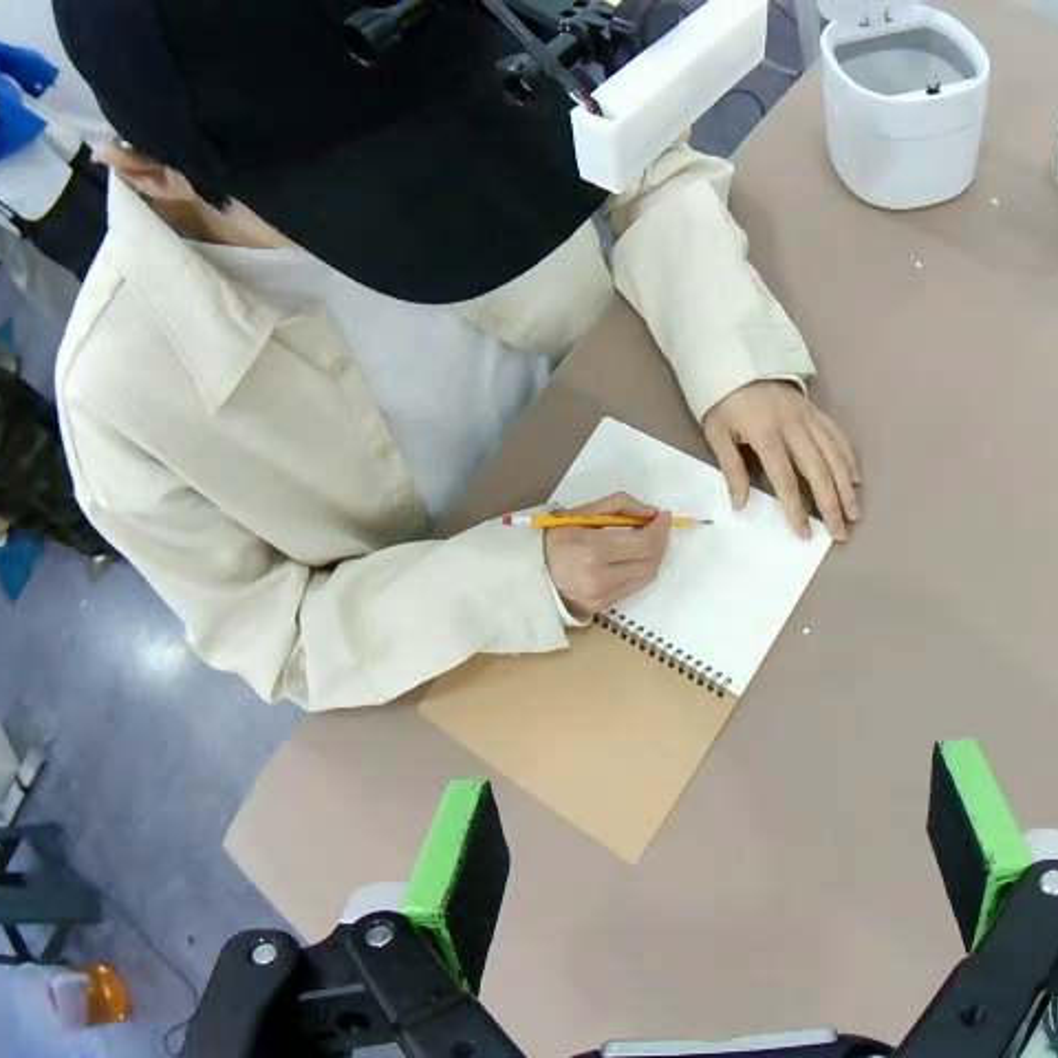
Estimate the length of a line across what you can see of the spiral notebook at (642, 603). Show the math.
Real span ≈ 27.6 cm
Edge pixels: (526, 789), (721, 477)
Span in the image = √((721 − 526)² + (789 − 477)²) = 368 px
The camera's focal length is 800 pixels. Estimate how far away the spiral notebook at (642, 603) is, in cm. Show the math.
Depth = focal length × real span / span in the image = 800 × 27.6 / 368 = 60.0 cm
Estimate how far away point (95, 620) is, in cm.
175.3
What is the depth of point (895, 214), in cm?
64.4
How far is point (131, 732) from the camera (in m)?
1.628
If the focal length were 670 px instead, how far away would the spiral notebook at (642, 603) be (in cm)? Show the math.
Depth = focal length × real span / span in the image = 670 × 27.6 / 368 = 50.2 cm
